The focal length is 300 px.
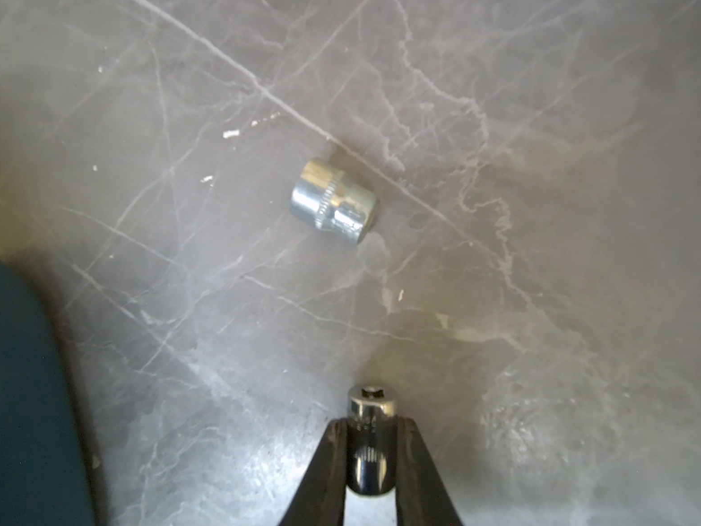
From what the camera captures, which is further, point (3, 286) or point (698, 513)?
point (3, 286)

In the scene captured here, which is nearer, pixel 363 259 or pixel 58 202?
pixel 363 259

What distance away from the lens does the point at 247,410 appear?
0.112 metres

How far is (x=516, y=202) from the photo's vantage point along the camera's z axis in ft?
0.306

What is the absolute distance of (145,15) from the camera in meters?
0.115

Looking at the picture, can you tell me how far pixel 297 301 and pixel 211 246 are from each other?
1.48 inches

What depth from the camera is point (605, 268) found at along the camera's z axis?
0.293ft

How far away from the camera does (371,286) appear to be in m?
0.103

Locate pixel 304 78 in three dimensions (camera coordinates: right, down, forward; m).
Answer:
(-0.016, -0.059, 0.105)

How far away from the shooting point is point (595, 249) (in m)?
0.090

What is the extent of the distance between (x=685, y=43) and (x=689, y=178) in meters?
0.036

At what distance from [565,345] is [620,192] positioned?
0.151 feet

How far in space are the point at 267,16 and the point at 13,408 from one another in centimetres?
14.7

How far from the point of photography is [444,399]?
99 millimetres

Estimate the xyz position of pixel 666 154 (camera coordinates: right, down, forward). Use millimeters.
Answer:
(93, -30, 85)

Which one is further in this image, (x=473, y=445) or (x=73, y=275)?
(x=73, y=275)

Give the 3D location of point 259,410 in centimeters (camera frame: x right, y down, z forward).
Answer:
(-3.3, 5.0, 11.1)

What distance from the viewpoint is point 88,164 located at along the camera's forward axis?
122mm

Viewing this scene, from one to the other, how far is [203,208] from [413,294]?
0.266ft

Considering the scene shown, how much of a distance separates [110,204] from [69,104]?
41 mm

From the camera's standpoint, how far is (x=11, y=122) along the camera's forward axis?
128mm
